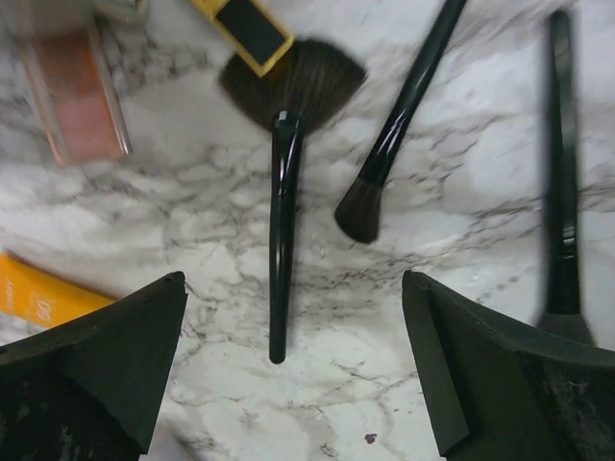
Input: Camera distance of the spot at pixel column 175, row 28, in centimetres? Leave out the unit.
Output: 20.2
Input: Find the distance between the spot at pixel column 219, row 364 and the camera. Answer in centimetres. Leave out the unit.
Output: 26.1
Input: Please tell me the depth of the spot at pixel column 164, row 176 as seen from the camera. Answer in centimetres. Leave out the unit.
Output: 22.7
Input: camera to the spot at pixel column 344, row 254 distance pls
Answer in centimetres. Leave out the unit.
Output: 22.5
